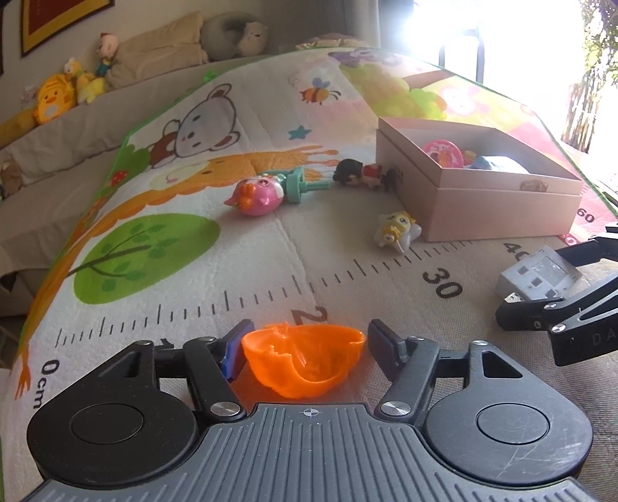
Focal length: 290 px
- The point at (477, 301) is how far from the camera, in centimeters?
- 17.8cm
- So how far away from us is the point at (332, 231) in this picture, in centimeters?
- 25.4cm
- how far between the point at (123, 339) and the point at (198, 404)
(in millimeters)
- 139mm
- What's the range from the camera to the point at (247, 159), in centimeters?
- 43.7cm
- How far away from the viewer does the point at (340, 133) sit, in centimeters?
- 51.0cm
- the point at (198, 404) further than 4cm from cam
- yep
